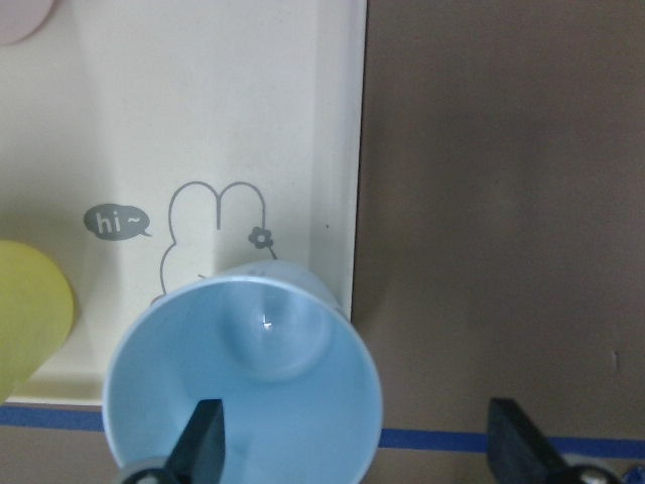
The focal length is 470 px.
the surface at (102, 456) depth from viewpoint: 225 millimetres.
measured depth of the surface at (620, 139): 203 millimetres.
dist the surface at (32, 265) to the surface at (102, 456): 101 millimetres.
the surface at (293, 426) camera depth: 176 millimetres.
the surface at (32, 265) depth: 187 millimetres.
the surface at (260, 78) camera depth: 196 millimetres.
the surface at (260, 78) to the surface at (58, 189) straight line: 100 millimetres.
